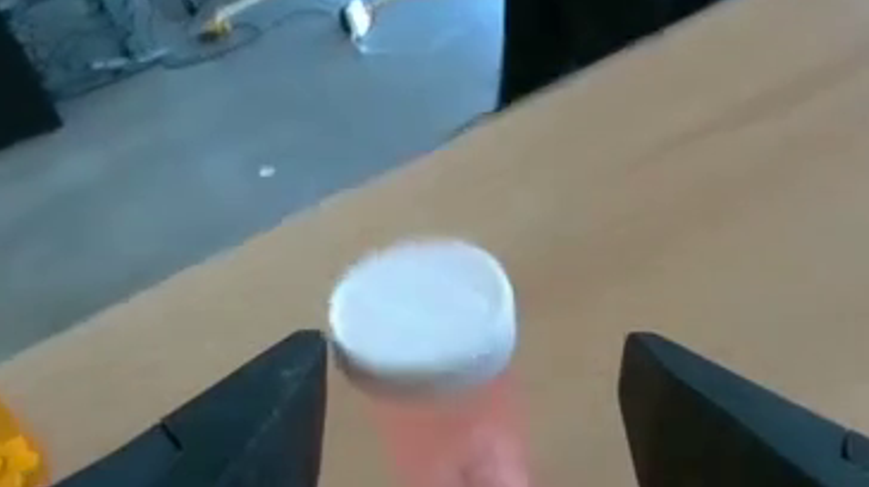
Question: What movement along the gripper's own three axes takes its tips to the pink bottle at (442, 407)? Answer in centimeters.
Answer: left 0.4 cm, then down 0.6 cm, then forward 0.2 cm

